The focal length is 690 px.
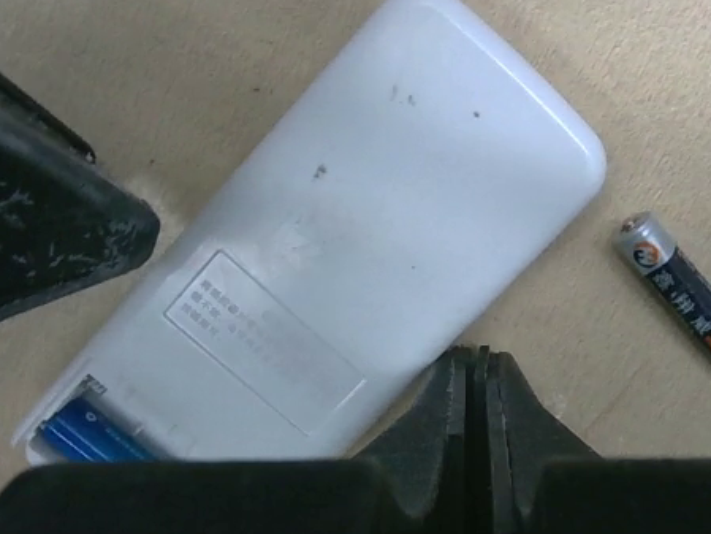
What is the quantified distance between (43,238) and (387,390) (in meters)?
0.065

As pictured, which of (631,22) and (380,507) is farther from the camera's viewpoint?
(631,22)

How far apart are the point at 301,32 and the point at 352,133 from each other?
0.031 metres

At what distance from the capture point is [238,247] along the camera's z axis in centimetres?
13.8

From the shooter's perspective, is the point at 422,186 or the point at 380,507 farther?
the point at 422,186

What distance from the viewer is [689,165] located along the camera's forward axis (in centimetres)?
13.4

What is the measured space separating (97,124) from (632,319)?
0.122 meters

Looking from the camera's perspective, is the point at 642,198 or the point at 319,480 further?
the point at 642,198

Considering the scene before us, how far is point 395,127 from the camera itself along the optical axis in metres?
0.126

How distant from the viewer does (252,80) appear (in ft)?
0.486

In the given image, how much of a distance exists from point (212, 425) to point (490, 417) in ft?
0.220

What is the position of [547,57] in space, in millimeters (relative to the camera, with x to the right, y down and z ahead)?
(39, -43, 135)

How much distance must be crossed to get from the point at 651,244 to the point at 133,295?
4.13 inches

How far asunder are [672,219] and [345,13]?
0.265 ft

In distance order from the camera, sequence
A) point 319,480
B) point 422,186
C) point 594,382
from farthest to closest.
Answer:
1. point 594,382
2. point 422,186
3. point 319,480

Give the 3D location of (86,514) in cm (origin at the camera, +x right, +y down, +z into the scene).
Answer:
(-1.2, 1.2, 3.6)

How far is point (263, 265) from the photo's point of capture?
138mm

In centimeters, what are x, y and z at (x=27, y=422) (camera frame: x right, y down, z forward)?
(-7.2, 3.5, 17.3)

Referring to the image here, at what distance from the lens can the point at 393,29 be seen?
12.2 centimetres

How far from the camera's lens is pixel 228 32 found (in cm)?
14.7

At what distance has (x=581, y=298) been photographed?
145mm

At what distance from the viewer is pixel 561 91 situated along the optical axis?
0.136 m

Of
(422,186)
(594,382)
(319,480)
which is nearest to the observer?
(319,480)
